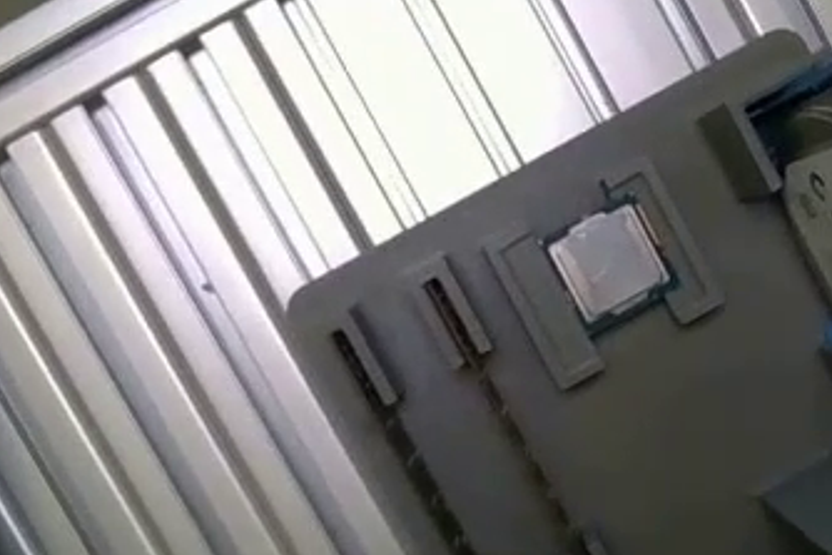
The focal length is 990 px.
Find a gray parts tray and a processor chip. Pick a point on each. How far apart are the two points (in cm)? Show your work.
Gray parts tray: at (589, 347), depth ≈ 33.9 cm
Processor chip: at (611, 267), depth ≈ 33.6 cm
Difference in the image plane ≈ 2.8 cm
Depth difference = 33.9 − 33.6 = 0.3 cm
Distance = √(difference in the image plane² + depth difference²) = √(2.8² + 0.3²) = 2.8 cm
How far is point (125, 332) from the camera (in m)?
0.35
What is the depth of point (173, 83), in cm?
34.9
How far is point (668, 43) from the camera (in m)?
0.35
